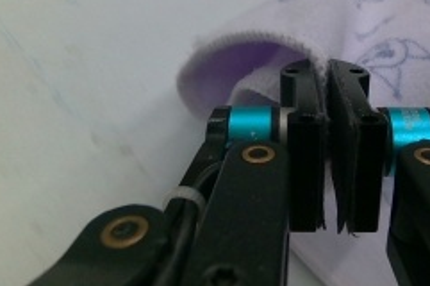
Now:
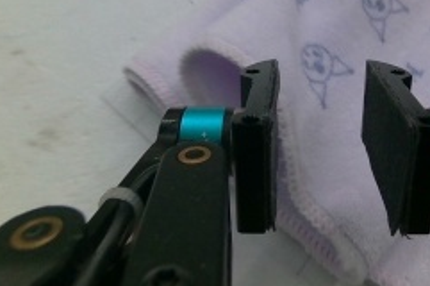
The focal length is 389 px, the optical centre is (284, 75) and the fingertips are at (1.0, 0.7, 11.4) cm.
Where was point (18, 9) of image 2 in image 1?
[122, 89]
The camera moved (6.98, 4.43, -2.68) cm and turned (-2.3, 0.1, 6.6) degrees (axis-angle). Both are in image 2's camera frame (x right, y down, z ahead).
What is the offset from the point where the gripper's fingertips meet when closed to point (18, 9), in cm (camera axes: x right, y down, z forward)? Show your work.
Same point in image 1: (122, 89)
Lens distortion: small
Without the rotation = (122, 89) rotated by (2.3, -0.1, -6.6) degrees = (123, 92)
Parallax in x = 123 - 18 = 105 px
Pixels from centre = 123 - 284 = -161 px
Depth = (focal length * move right - pixels from centre * move ahead) / parallax = (389 * 6.98 - (-161) * (-2.68)) / 105 = (2715.22 - 431.48) / 105 = 2283.74 / 105 = 21.7 cm
Right of the camera = (x - centre x) * depth / focal length = (18 - 284) * 21.7 / 389 = -14.8 cm
Down from the camera = (y - centre y) * depth / focal length = (9 - 75) * 21.7 / 389 = -3.7 cm
Offset = (right, down, depth) - fingertips = (-14.8, -3.7, 21.7) - (1.0, 0.7, 11.4) = (-15.8, -4.4, 10.3) cm
Is that point where the fingertips would close? no
